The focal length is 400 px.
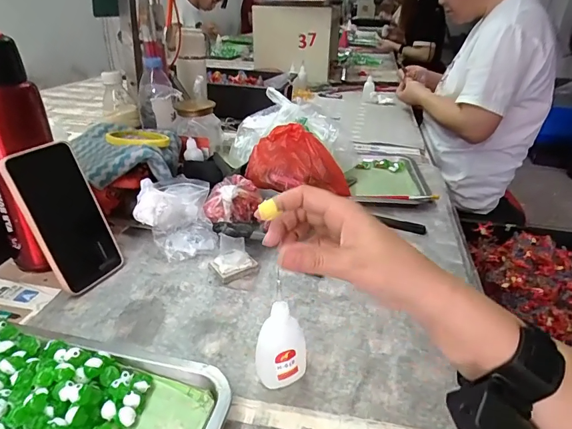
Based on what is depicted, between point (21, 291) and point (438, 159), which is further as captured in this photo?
point (438, 159)

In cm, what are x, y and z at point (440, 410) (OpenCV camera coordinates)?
(12.7, 16.1, 33.0)

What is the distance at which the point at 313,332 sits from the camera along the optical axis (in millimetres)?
410

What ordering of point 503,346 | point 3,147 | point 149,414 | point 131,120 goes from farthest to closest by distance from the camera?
point 131,120 > point 3,147 > point 149,414 > point 503,346

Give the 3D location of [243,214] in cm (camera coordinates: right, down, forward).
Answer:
(-6.0, 0.0, 56.6)

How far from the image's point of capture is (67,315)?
42.4 centimetres

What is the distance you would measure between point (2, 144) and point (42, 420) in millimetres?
285

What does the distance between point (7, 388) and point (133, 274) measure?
18.2 cm

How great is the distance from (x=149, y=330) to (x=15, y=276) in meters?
0.20

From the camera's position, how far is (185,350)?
1.266 ft

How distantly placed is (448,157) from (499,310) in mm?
847

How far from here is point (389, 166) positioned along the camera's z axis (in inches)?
30.08

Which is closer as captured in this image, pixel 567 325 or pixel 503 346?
pixel 503 346

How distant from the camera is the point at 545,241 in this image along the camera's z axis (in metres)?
0.86

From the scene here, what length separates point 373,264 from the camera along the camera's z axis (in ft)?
0.87

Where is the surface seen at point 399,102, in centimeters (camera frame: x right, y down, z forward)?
(34.0, -33.8, 120.6)

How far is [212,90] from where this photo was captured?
1.04 metres

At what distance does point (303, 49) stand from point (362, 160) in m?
0.82

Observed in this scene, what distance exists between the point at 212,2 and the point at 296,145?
2.16 meters

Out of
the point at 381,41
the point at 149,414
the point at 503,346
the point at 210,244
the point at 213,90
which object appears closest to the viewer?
the point at 503,346

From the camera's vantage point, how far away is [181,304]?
442 mm

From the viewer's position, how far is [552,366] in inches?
10.85

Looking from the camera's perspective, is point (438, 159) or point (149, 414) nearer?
point (149, 414)
